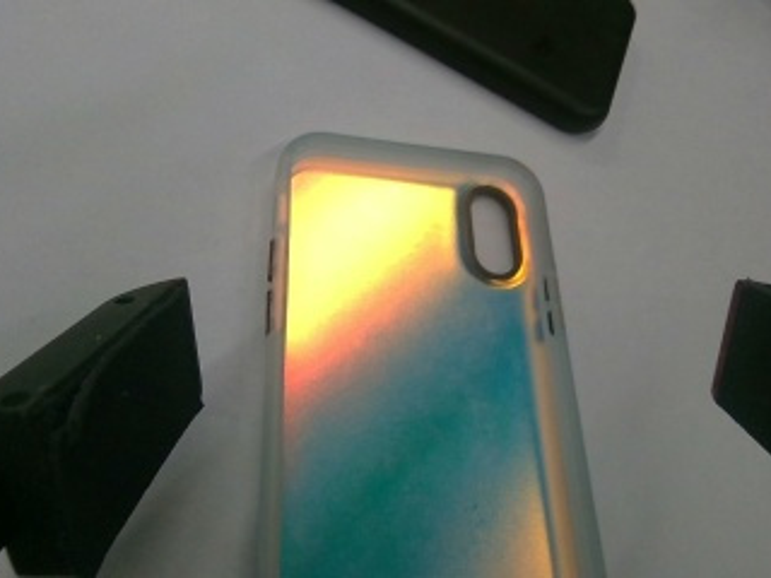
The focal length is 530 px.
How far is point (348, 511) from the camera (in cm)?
11.4
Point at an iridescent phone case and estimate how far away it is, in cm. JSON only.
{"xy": [427, 485], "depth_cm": 12.1}
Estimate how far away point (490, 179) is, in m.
0.161
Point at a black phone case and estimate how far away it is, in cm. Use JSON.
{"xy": [540, 49], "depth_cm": 17.6}
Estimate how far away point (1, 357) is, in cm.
10.7
